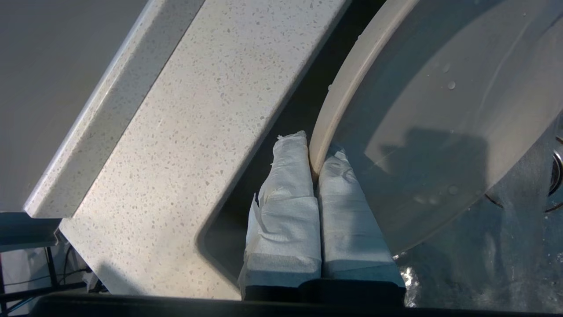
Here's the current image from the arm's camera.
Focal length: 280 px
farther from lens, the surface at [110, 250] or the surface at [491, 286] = surface at [491, 286]
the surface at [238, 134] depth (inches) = 11
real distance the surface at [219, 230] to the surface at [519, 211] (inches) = 15
